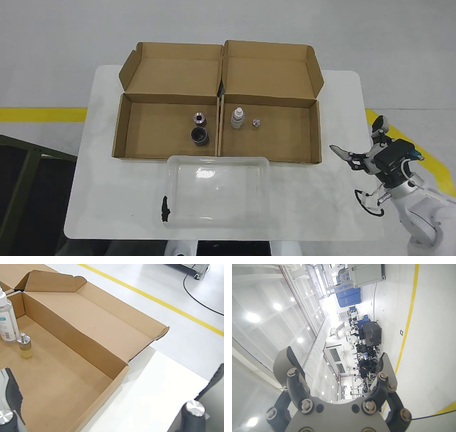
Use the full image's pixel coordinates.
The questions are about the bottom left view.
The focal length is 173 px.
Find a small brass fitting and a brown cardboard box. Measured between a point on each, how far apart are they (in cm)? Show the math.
Small brass fitting: pixel (25, 348), depth ≈ 36.6 cm
Brown cardboard box: pixel (84, 375), depth ≈ 38.7 cm
Offset across the image ≈ 13.7 cm
Depth offset = 38.7 - 36.6 = 2.1 cm
Total distance = √(offset across the image² + depth offset²) = √(13.7² + 2.1²) = 13.9 cm
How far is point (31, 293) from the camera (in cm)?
43.1
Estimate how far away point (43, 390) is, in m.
0.347
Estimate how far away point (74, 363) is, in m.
0.403
